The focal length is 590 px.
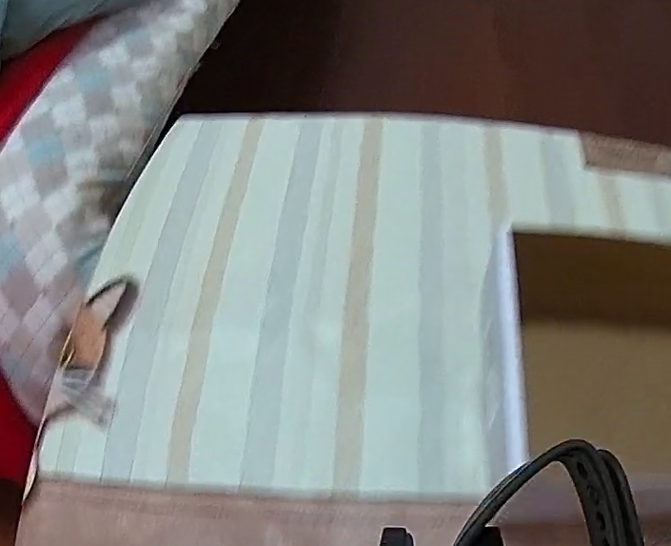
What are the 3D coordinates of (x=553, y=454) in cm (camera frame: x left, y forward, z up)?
(-4.8, 11.9, -4.0)

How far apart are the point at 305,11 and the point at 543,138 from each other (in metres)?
1.197

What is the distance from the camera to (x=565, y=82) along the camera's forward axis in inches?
46.67

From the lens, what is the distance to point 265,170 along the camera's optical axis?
0.396 m

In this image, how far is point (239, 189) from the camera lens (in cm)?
38.7

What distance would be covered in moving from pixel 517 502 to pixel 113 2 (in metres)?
0.555

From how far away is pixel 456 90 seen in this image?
1.167 meters

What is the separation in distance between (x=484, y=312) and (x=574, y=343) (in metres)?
0.052

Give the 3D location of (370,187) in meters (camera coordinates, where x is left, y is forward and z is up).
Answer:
(-0.022, 0.378, 0.056)

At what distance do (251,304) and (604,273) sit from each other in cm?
19.2

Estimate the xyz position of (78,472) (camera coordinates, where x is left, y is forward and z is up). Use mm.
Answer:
(141, 278, -98)

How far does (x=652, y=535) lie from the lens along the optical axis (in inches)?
9.02

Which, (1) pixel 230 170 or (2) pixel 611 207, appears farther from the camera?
(1) pixel 230 170

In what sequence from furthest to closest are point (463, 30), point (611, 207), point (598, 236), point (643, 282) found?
point (463, 30)
point (611, 207)
point (643, 282)
point (598, 236)

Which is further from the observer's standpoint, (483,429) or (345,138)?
(345,138)

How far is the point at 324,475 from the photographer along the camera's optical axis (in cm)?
26.6

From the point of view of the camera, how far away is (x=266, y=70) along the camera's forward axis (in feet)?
4.099

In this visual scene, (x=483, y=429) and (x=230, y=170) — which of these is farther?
(x=230, y=170)

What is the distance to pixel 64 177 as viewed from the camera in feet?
1.332

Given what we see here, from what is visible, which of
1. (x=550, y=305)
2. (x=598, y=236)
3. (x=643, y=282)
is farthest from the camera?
(x=550, y=305)

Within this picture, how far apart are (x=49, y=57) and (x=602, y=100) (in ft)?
3.571

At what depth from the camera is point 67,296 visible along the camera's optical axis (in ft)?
1.256
